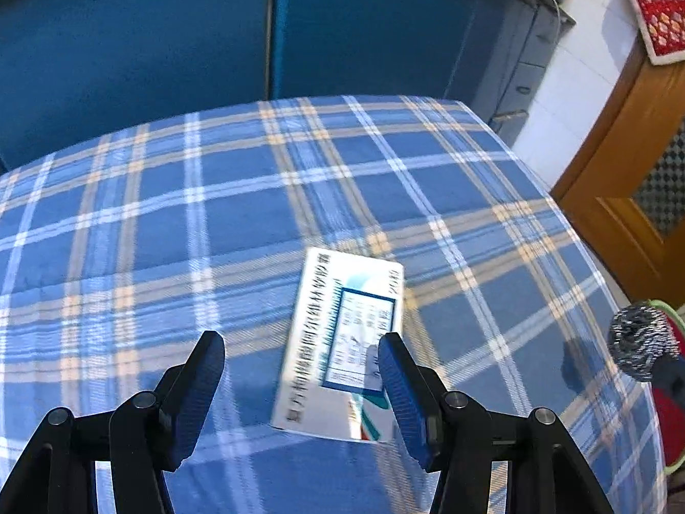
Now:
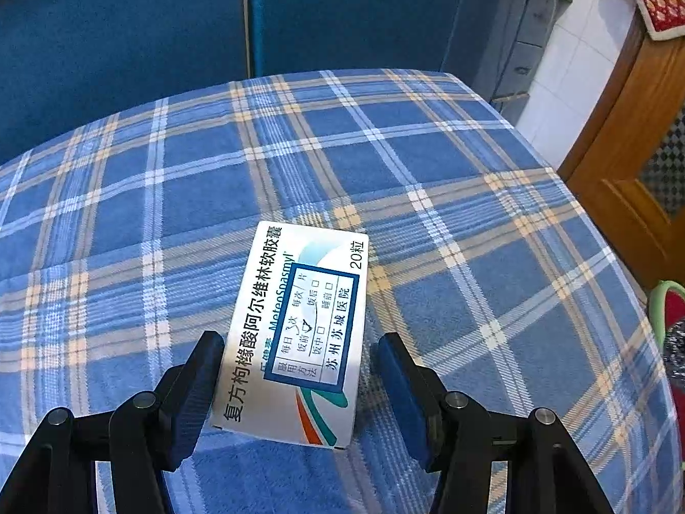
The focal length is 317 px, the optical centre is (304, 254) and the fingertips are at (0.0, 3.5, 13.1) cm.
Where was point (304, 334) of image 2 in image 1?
[353, 348]
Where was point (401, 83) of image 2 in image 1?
[419, 112]
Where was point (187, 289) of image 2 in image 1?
[239, 305]
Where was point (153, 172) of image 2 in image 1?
[193, 190]
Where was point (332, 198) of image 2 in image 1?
[365, 226]
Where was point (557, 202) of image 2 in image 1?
[555, 230]
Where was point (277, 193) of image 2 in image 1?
[315, 218]
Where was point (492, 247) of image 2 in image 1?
[499, 272]
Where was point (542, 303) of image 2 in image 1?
[540, 321]
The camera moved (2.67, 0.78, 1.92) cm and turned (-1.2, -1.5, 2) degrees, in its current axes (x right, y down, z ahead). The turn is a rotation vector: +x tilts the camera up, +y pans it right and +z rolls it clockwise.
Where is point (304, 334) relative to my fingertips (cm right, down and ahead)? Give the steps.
In image 1: (353, 348)
Lens distortion: small
Without the rotation = (353, 348) rotated by (1.2, 1.5, -2) degrees = (364, 339)
Shift in x = 364 - 304 = 60 px
Pixels from centre = 364 - 304 = 60 px
Depth = (focal length * move right - pixels from centre * move ahead) / shift = (317 * 2.67 - 60 * 1.92) / 60 = (846.39 - 115.2) / 60 = 731.19 / 60 = 12.2 cm
Right of the camera = (x - centre x) * depth / focal length = (304 - 304) * 12.2 / 317 = 0.0 cm
Down from the camera = (y - centre y) * depth / focal length = (334 - 254) * 12.2 / 317 = 3.1 cm
From the fingertips = (right, down, depth) - fingertips = (0.0, 3.1, 12.2) - (0.0, 3.5, 13.1) = (0.0, -0.4, -0.9) cm
Between the fingers? yes
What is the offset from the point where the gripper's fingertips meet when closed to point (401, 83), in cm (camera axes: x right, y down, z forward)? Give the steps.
In image 1: (419, 112)
Lens distortion: significant, but it mostly cancels in the depth
Without the rotation = (419, 112) rotated by (1.2, 1.5, -2) degrees = (424, 98)
Shift in x = 424 - 401 = 23 px
Pixels from centre = 424 - 304 = 120 px
Depth = (focal length * move right - pixels from centre * move ahead) / shift = (317 * 2.67 - 120 * 1.92) / 23 = (846.39 - 230.4) / 23 = 615.99 / 23 = 26.8 cm
Right of the camera ~ 9.6 cm
Down from the camera ~ -16.9 cm
From the fingertips = (right, down, depth) - fingertips = (9.6, -16.9, 26.8) - (0.0, 3.5, 13.1) = (9.6, -20.4, 13.7) cm
Between the fingers? no
